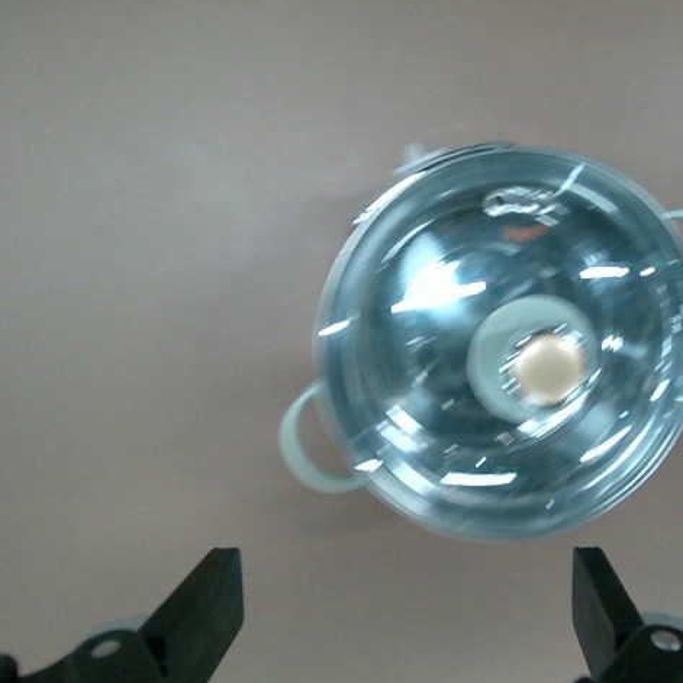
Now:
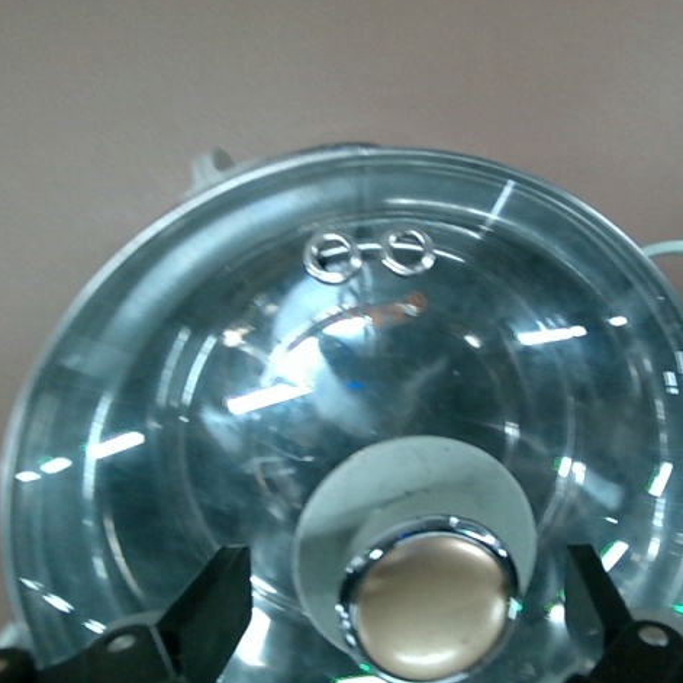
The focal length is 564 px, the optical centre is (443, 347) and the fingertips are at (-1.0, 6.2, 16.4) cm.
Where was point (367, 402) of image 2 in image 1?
[512, 280]
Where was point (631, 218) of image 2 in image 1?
[660, 196]
